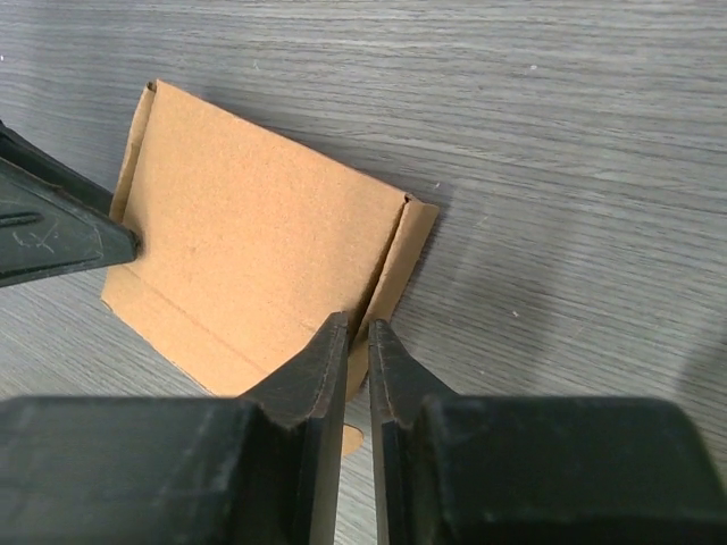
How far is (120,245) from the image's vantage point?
7.28 inches

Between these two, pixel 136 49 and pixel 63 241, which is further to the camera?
pixel 136 49

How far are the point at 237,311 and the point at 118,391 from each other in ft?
0.431

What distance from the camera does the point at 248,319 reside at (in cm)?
16.8

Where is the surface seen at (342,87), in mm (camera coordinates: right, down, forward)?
(-9, -74, 178)

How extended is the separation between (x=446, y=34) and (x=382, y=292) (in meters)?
0.095

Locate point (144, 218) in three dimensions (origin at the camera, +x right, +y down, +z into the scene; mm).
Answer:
(-96, -23, 192)

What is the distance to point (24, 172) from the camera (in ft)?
0.544

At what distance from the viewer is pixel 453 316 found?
16.0 cm

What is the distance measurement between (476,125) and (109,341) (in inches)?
8.95

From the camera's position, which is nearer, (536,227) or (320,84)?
(536,227)

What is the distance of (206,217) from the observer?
17.5 centimetres

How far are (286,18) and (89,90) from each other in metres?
0.141

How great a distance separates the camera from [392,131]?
0.553 ft

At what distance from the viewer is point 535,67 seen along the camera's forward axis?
0.145 metres

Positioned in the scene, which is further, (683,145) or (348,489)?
(348,489)

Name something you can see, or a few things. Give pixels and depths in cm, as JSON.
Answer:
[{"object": "box", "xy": [250, 239], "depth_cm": 16.5}]

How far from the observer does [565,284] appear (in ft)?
0.468
